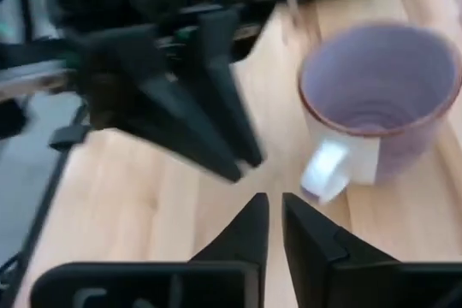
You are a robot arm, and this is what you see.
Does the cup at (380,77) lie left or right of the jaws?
right
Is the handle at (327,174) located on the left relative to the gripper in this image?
no
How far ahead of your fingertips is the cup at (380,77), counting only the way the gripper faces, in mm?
108
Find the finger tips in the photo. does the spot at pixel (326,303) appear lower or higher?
lower
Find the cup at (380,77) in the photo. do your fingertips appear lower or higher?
lower
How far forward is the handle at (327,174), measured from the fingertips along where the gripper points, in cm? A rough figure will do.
5
